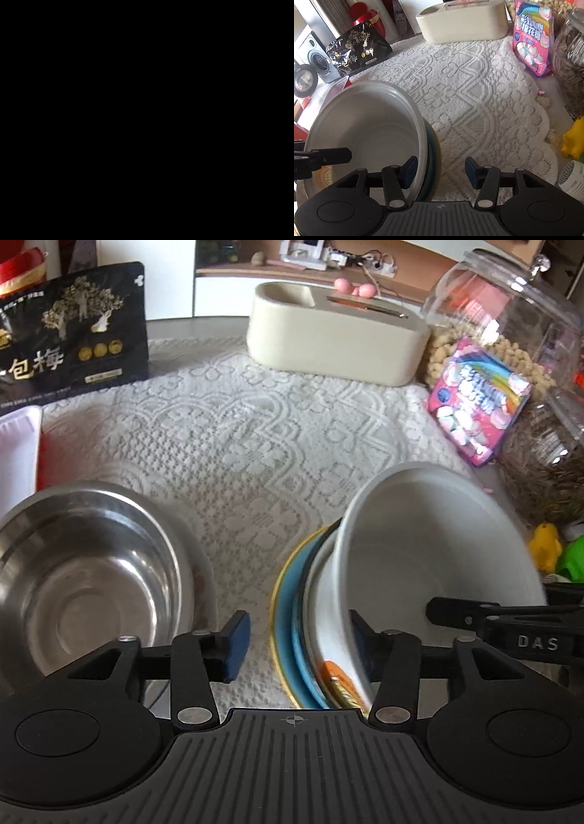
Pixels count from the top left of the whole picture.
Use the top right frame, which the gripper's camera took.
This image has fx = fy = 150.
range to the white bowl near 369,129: 155 mm
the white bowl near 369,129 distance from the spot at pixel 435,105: 139 mm
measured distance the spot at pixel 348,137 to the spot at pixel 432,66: 259 mm
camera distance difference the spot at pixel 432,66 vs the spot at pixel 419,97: 48 mm
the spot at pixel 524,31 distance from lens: 231 mm
